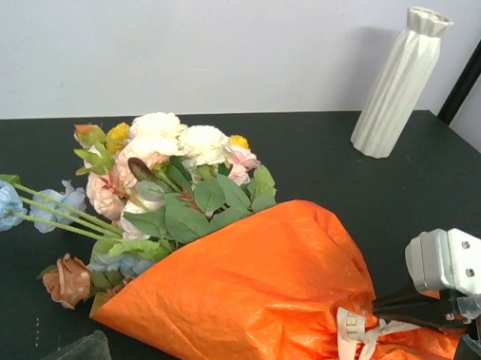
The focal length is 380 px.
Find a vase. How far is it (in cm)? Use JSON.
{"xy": [407, 70], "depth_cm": 58.4}
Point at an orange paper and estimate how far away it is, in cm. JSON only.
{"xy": [242, 303], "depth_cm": 32.1}
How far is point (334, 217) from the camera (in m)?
0.437
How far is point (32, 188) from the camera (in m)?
0.465
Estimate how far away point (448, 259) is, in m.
0.243
